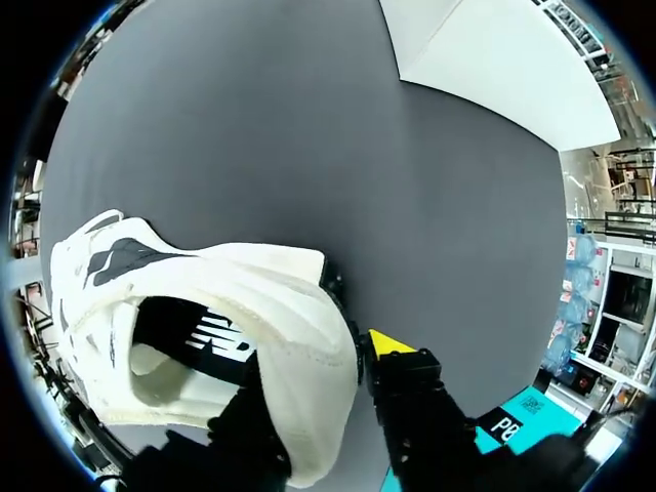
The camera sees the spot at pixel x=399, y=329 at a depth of 6 in.
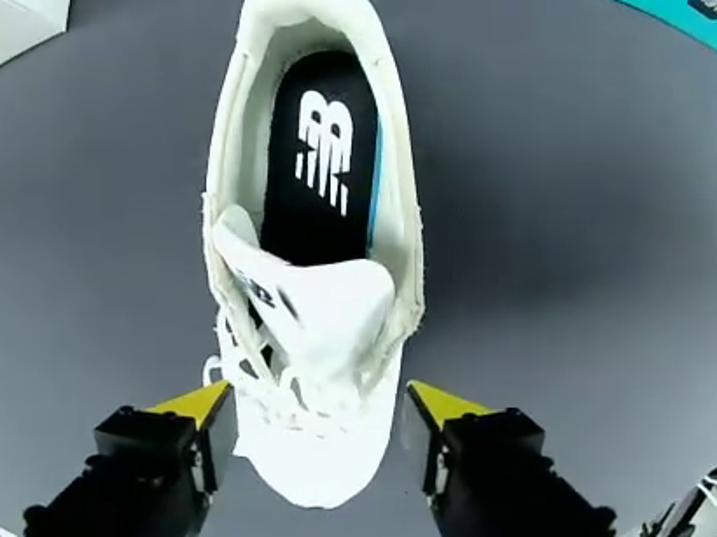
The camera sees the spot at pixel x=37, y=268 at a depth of 8 in.
